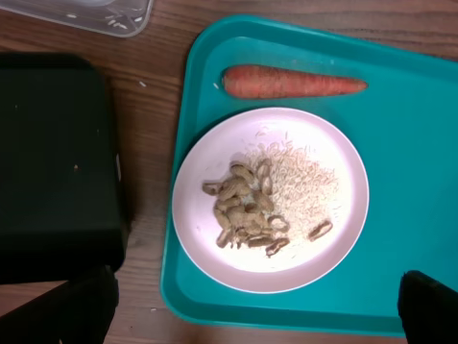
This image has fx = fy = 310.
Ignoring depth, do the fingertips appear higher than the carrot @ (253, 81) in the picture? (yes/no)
No.
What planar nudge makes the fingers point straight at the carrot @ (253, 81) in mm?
left by 5, then up by 27
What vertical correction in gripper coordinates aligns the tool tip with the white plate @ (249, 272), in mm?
down by 164
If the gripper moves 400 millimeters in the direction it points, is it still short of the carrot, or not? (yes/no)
No.
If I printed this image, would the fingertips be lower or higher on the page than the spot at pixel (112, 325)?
Higher.
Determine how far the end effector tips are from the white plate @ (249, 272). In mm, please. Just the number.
239
